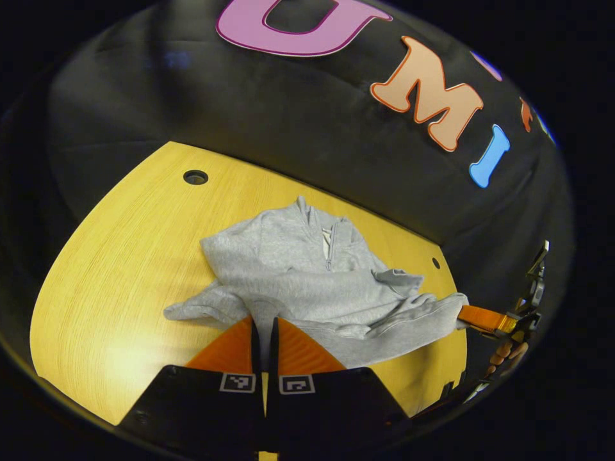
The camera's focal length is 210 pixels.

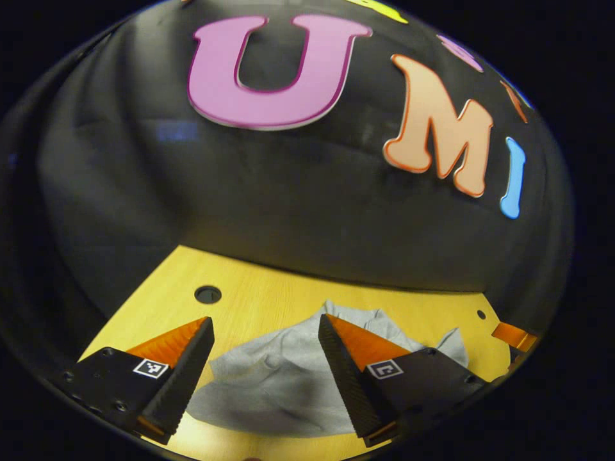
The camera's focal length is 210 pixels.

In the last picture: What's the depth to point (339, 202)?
353 mm

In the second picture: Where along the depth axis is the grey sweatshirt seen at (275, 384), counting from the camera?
220 mm

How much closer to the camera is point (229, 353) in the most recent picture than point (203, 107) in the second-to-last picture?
56 mm

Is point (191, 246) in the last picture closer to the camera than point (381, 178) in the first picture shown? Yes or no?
yes

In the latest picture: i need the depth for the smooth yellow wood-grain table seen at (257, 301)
379 mm

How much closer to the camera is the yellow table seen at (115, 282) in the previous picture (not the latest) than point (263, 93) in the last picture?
48 mm

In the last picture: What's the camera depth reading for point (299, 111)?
245 mm

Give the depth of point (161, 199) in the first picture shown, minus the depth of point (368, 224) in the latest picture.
-87 mm

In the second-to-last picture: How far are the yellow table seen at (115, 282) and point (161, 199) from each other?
195 mm

